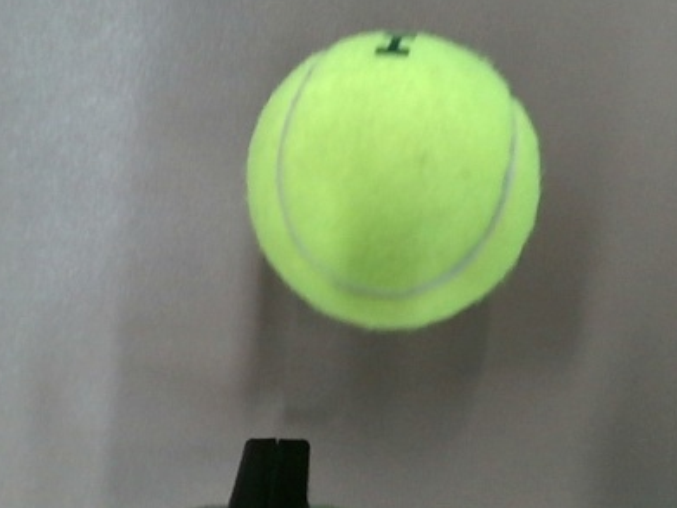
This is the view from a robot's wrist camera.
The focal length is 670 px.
Looking at this photo, what's the depth of the ball seen at (393, 179) in inches? No need to be exact. Reply in plain English.
Answer: Looking through the camera, the ball seen at (393, 179) is about 5 in away.
Does the width of the ball seen at (393, 179) exceed 4 in?
Answer: no
